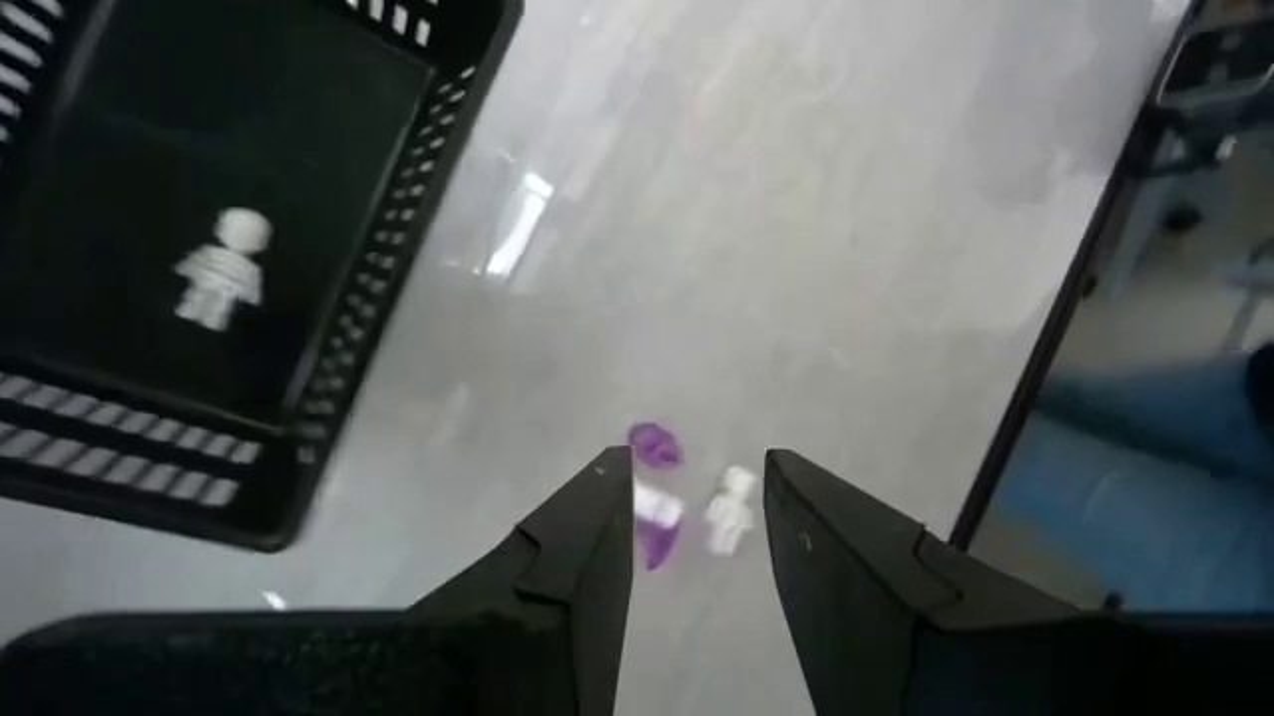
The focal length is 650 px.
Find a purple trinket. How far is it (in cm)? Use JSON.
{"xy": [653, 446], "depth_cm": 25.1}
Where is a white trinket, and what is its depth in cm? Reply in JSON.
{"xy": [731, 512], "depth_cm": 26.6}
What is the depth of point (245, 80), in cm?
18.3
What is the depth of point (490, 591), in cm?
6.1
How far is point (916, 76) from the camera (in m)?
0.270
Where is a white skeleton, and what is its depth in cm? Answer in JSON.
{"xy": [221, 267], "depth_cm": 18.0}
